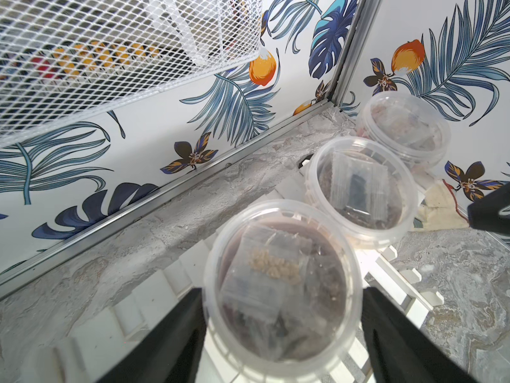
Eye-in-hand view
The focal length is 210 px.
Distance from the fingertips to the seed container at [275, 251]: 20 millimeters.
